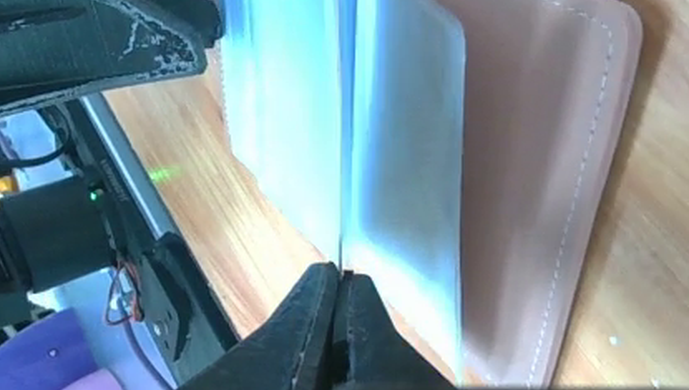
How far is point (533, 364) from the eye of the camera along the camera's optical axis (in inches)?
6.51

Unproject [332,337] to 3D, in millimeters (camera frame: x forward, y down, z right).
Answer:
(107, 21, -2)

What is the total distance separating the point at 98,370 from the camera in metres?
0.734

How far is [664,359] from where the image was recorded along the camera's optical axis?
137 mm

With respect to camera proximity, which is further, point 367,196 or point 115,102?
point 115,102

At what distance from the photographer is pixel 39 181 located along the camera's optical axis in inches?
18.72

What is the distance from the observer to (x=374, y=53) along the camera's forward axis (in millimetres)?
171

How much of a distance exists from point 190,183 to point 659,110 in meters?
0.255

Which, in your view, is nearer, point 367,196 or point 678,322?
point 678,322

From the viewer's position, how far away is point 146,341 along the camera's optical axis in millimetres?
514

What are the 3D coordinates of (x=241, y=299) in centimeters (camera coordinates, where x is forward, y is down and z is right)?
(33.5, 4.9, -4.8)

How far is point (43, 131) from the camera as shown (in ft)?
1.670

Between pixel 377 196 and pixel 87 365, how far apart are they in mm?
670

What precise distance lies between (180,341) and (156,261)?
0.166 feet

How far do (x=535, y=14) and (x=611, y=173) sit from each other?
0.034 metres

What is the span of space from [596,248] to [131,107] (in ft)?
0.965

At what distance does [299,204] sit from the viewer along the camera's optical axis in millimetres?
229

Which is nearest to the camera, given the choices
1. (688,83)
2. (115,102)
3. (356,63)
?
(688,83)

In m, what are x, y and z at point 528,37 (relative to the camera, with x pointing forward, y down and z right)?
(0.138, -0.031, 0.036)

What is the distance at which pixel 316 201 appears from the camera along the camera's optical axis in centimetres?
21.8

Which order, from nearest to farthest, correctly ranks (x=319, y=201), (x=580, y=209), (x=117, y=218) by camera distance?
(x=580, y=209), (x=319, y=201), (x=117, y=218)

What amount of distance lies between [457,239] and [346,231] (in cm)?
4.9

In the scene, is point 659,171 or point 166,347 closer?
point 659,171
